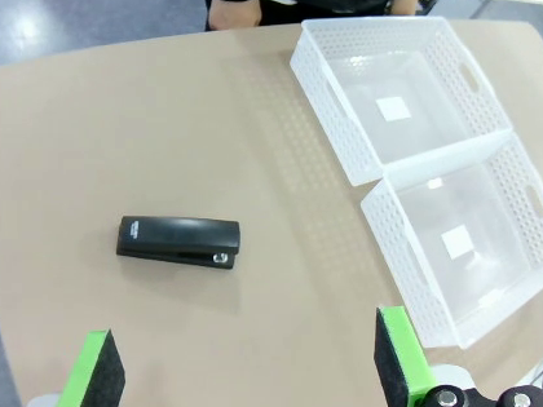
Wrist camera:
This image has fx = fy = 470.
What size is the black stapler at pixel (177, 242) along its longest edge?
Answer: roughly 11.3 cm
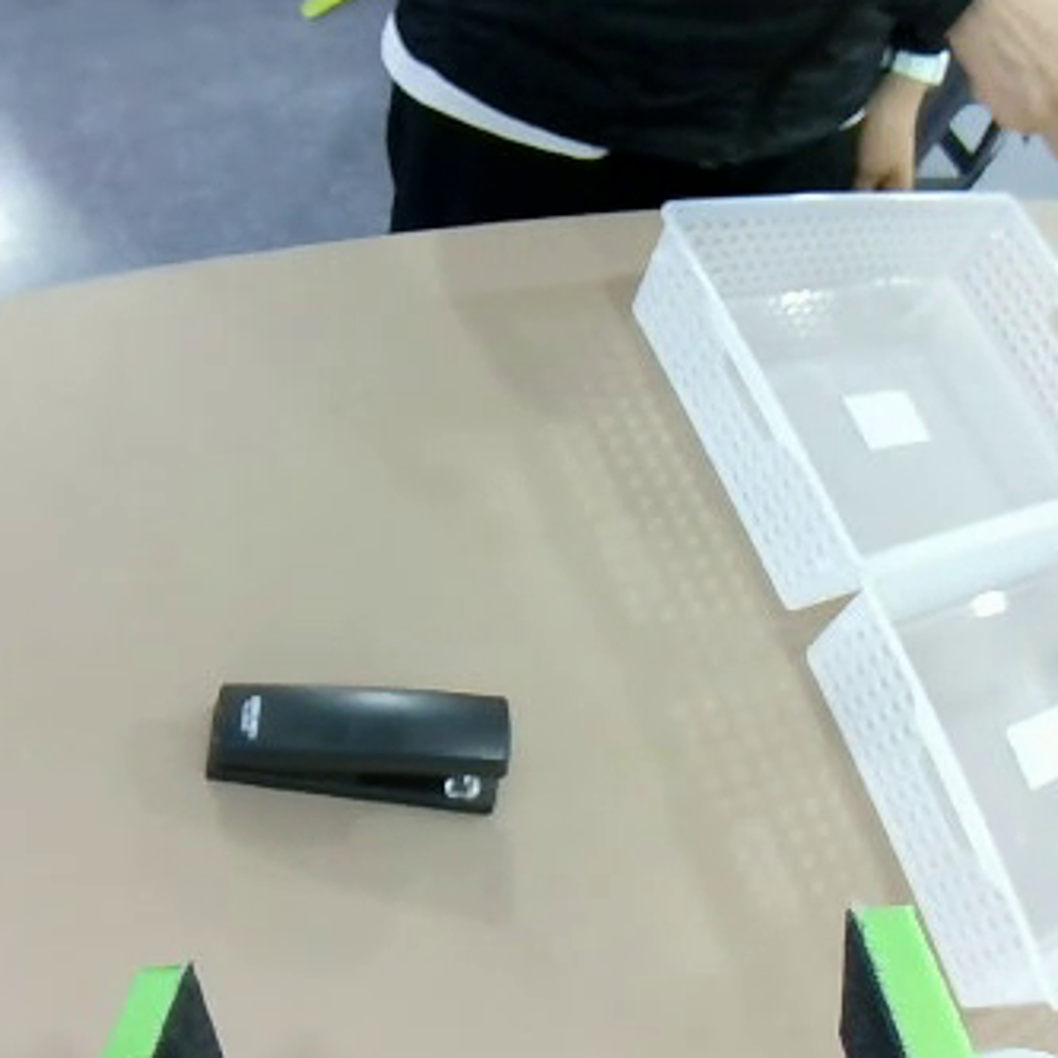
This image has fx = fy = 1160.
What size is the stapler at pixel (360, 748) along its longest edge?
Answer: roughly 11.3 cm
